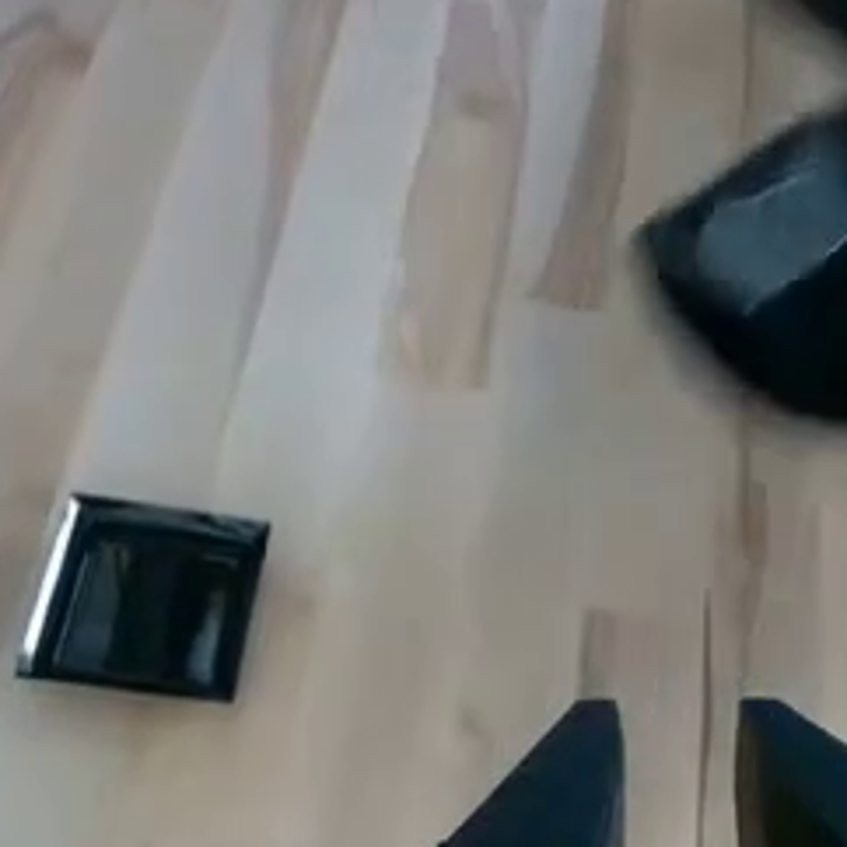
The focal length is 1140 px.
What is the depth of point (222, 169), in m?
0.443
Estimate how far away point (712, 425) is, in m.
0.441
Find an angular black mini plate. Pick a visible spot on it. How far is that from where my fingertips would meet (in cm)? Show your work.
Where the fingertips would meet: at (706, 761), depth ≈ 10.9 cm
Angular black mini plate: at (138, 621), depth ≈ 34.6 cm
Ahead = object depth - fingertip depth = 34.6 - 10.9 = 23.7 cm
Right of the fingertips ≈ -15.0 cm
Down from the fingertips ≈ -0.2 cm
Total distance = sqrt(ahead^2 + right^2 + down^2) = sqrt(23.7^2 + (-15.0)^2 + (-0.2)^2) = 28.0 cm
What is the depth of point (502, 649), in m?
0.379
